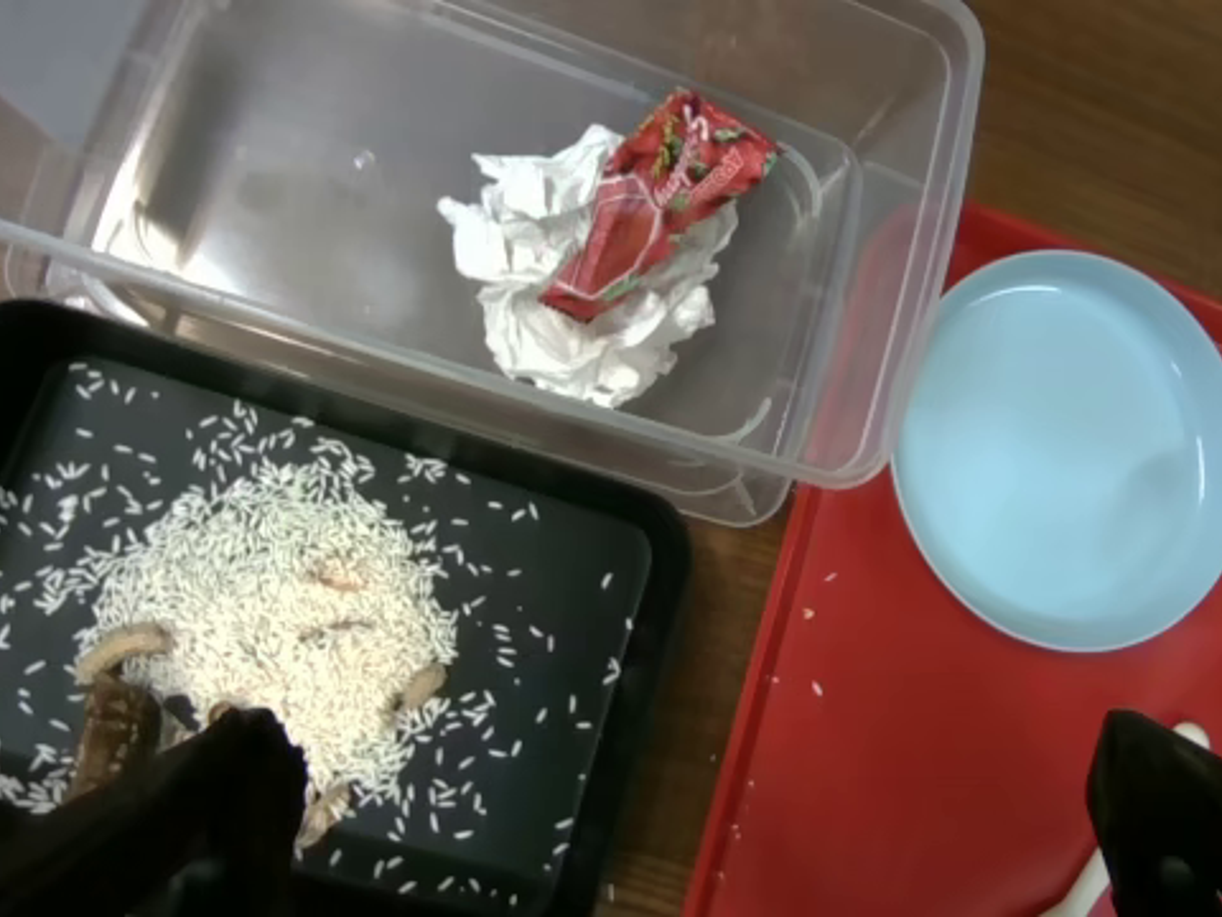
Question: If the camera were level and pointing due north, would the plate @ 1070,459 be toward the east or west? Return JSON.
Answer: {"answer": "east"}

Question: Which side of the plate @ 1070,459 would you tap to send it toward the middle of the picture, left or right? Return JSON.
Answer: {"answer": "right"}

